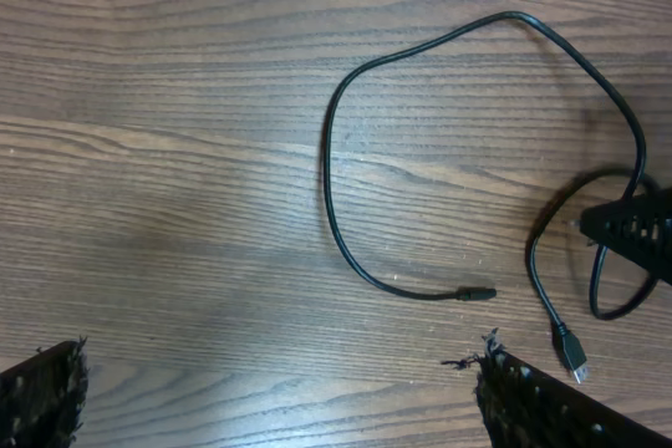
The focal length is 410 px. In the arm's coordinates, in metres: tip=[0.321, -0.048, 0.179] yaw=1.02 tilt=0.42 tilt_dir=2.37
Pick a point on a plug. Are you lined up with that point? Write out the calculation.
Plug: pixel (569, 349)
Where the gripper would land: (259, 260)
Error right in the image ≈ 0.234 m
Error up in the image ≈ -0.068 m
Image right, in the arm's axes = (cos(yaw), sin(yaw)) = (cos(1.02), sin(1.02)) = (0.523, 0.852)
Image up, in the arm's axes = (-sin(yaw), cos(yaw)) = (-0.852, 0.523)
Move = error right · image right + error up · image up = 0.234 · (0.523, 0.852) + (-0.068) · (-0.852, 0.523) = (0.180, 0.164) m
New position = tip + move = (0.321, -0.048) + (0.180, 0.164) = (0.501, 0.116) m
Length of the move = √(0.180² + 0.164²) = 0.244 m
Lined up (within 0.02 m)? 0.244 ≥ 0.02, so no
